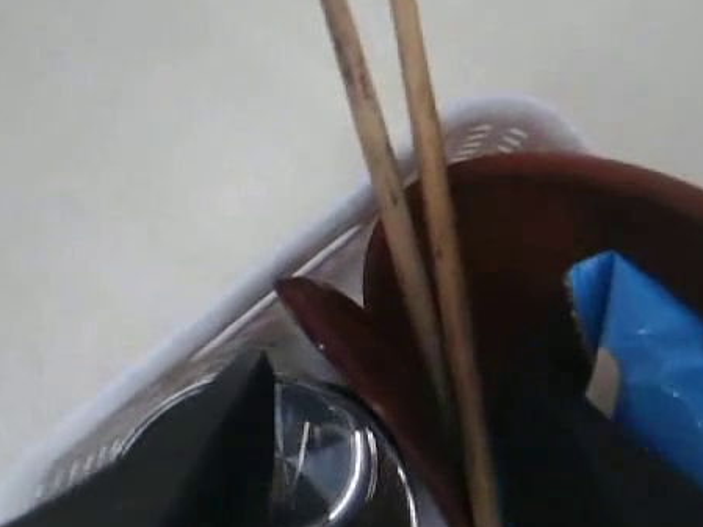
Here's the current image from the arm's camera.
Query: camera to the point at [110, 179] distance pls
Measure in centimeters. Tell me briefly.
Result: 24.8 centimetres from the camera.
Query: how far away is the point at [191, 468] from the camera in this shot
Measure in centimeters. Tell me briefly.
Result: 8.3 centimetres from the camera.
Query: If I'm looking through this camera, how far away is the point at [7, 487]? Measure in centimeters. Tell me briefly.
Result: About 24.5 centimetres.
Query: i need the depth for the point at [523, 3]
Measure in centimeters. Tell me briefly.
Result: Depth: 25.0 centimetres.
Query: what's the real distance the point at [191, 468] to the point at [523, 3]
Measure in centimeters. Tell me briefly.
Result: I'd say 21.1 centimetres.
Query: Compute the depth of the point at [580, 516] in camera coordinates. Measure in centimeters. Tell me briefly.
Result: Depth: 8.5 centimetres.
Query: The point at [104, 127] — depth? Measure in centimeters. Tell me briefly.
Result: About 24.9 centimetres from the camera.
